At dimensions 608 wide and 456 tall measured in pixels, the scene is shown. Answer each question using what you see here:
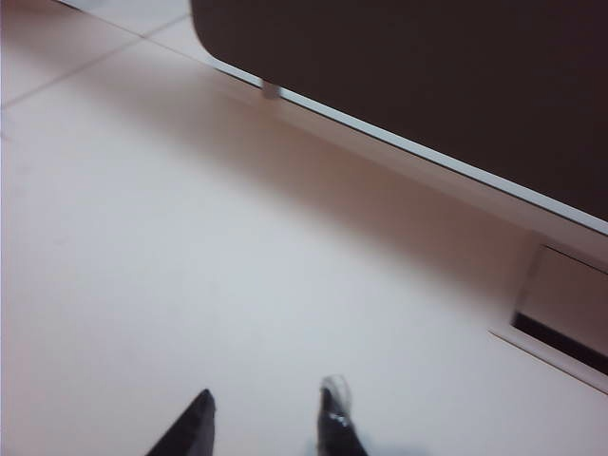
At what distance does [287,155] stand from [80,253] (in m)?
0.198

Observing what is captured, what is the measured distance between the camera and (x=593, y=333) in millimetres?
314

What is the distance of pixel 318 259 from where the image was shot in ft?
1.119

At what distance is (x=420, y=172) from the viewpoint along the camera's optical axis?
41.6 cm

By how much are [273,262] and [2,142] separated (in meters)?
0.288

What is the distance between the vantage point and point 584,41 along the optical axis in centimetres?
27.9

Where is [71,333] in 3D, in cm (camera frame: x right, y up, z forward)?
(-15.8, -7.1, 28.9)

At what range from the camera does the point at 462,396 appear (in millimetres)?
279

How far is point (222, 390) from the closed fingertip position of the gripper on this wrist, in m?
0.193

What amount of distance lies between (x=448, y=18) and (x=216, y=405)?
0.309m

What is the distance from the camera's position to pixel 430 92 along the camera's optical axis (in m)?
0.361

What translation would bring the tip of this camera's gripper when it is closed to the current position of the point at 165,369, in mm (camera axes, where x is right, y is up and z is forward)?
(-83, -54, 182)

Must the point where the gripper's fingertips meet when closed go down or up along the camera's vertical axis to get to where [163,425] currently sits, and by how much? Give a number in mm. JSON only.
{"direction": "down", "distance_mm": 80}

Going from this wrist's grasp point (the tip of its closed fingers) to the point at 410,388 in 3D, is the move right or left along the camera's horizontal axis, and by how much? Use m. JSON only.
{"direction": "right", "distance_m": 0.074}

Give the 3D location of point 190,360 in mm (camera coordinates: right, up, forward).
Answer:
(-78, -87, 282)

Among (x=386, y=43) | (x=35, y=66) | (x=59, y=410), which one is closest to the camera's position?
(x=59, y=410)

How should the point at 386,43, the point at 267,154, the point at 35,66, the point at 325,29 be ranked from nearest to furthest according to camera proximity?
the point at 386,43 < the point at 325,29 < the point at 267,154 < the point at 35,66

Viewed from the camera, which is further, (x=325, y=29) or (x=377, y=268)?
(x=325, y=29)

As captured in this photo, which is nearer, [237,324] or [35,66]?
[237,324]

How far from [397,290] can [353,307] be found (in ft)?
0.125

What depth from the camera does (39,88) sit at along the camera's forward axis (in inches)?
18.23

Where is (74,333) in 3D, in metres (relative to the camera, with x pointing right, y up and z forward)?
(-0.156, -0.071, 0.289)

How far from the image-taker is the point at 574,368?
296 mm

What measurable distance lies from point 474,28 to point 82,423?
36.4 centimetres

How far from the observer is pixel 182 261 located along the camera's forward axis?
33.2 cm

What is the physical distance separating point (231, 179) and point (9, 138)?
217 millimetres

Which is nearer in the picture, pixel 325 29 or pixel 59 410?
pixel 59 410
